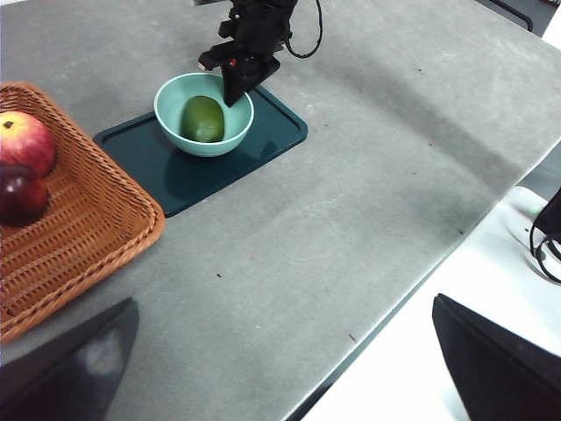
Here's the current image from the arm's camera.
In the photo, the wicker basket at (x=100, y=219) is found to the left of the gripper.
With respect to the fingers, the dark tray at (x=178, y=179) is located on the left.
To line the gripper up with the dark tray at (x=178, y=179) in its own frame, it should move 14.0 cm left and 6.9 cm down.
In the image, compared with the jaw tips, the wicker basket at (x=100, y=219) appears higher.
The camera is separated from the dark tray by 50.7 cm.
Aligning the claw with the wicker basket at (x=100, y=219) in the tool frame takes 21.1 cm left and 9.5 cm down.
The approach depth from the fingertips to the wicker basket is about 31.2 cm.
